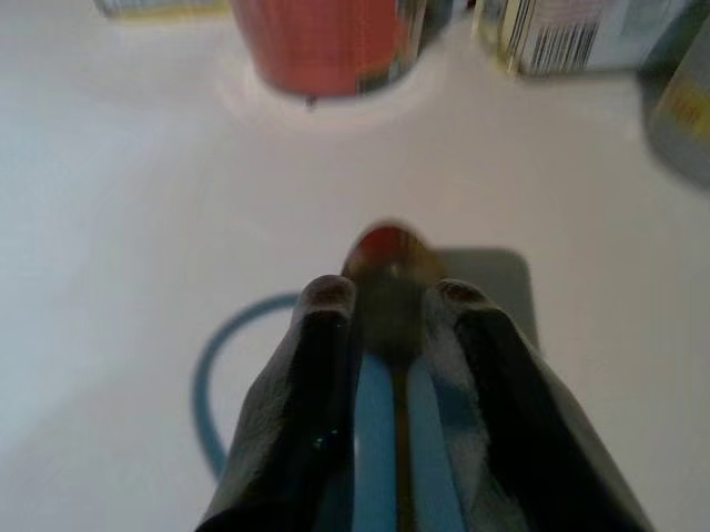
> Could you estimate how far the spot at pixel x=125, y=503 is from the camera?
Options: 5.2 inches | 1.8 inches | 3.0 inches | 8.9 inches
5.2 inches
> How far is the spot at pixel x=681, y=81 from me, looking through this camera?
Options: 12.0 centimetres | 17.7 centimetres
17.7 centimetres
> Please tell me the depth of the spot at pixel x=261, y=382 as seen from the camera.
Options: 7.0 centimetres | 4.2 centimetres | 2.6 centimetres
7.0 centimetres
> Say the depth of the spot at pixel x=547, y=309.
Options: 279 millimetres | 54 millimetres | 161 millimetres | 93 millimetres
161 millimetres
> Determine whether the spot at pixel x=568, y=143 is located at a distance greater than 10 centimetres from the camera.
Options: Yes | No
Yes
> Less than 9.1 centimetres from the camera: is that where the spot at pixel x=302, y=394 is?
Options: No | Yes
Yes
